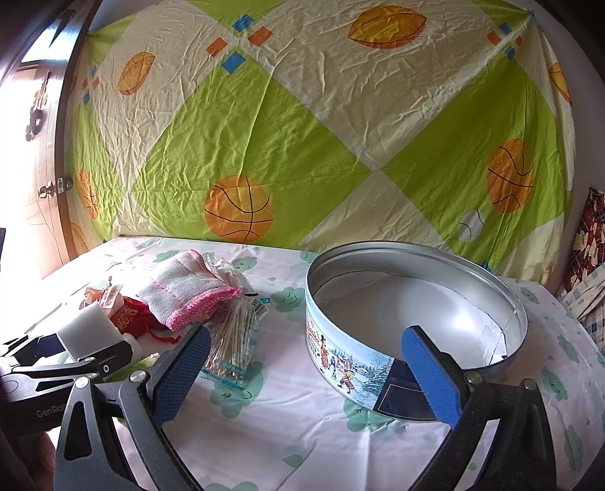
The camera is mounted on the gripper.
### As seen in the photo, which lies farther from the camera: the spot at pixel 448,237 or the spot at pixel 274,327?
the spot at pixel 448,237

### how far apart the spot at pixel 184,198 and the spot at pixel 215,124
168 millimeters

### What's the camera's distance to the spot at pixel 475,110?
271 millimeters

